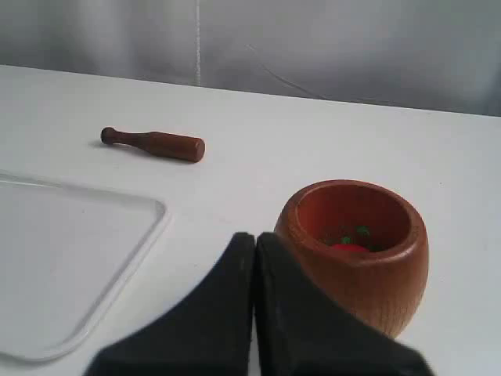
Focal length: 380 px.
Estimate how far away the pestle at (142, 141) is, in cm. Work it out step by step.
Physical size ≈ 14.8 cm
Edge pixels: (101, 134), (204, 152)
Size in pixels = √((204 - 101)² + (152 - 134)²) = 105 px
Depth = focal length × physical size / size in pixels = 380 × 14.8 / 105 = 53.6 cm
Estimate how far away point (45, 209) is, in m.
0.422
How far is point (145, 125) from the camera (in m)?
0.604
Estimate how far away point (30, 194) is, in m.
0.444
